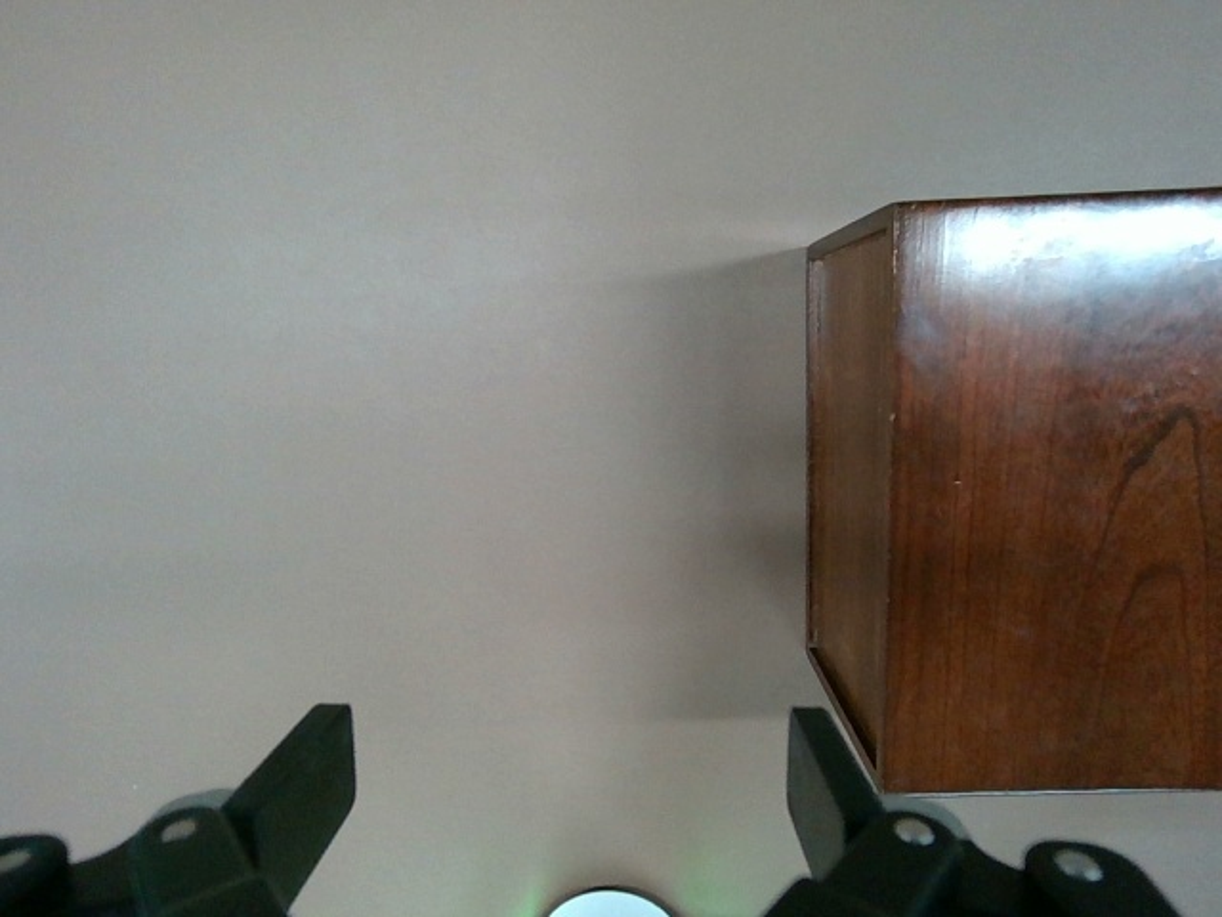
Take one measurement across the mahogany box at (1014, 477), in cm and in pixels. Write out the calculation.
Physical span ≈ 33.5 cm
Edges: (1014, 199), (1014, 788)
Span in the image = 788 − 199 = 589 px
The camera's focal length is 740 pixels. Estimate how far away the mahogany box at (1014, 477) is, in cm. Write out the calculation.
Distance from the camera = focal length × physical span ÷ span in the image = 740 × 33.5 ÷ 589 = 42.1 cm
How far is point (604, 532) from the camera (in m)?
0.638
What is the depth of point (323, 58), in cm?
57.8
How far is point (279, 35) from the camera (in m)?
0.576
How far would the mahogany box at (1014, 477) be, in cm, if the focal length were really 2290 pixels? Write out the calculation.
Distance from the camera = focal length × physical span ÷ span in the image = 2290 × 33.5 ÷ 589 = 130.2 cm
